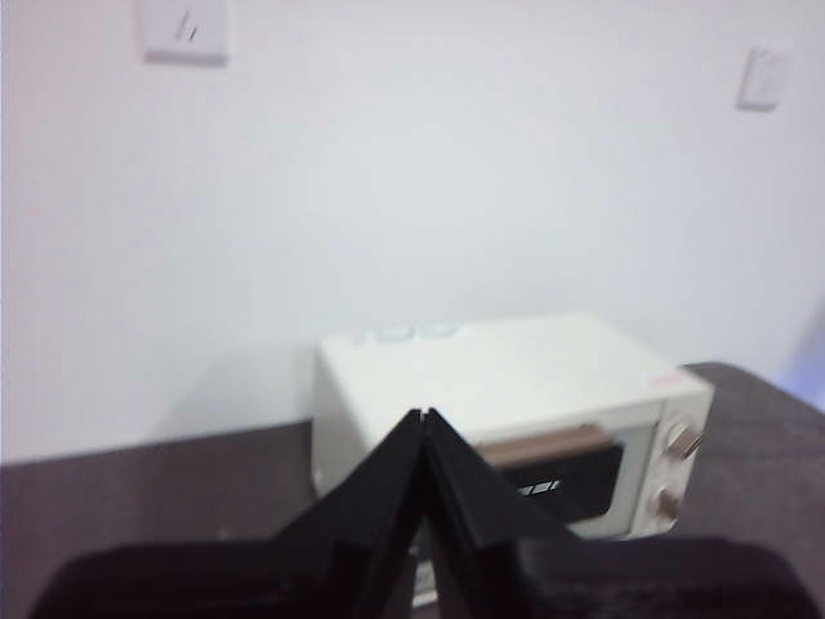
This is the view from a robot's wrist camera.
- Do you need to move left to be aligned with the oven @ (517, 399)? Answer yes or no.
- no
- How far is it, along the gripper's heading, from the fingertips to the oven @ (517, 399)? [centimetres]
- roughly 37.1cm
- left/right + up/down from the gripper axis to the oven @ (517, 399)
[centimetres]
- right 8.7cm, then down 19.4cm
